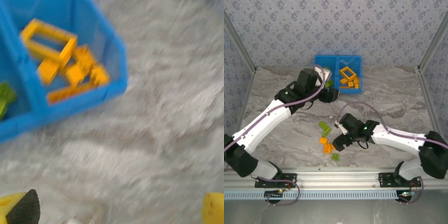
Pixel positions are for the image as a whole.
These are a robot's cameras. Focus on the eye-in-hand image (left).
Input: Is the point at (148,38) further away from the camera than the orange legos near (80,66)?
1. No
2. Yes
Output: 2
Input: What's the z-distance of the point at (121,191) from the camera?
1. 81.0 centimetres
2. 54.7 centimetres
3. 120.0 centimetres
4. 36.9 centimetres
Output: 4
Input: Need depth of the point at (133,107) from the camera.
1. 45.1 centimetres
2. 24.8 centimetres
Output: 1
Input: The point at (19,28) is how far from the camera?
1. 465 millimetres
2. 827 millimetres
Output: 1
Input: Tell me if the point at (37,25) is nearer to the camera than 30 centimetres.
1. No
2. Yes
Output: 1
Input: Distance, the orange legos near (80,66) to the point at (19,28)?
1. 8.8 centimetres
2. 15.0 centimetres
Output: 2
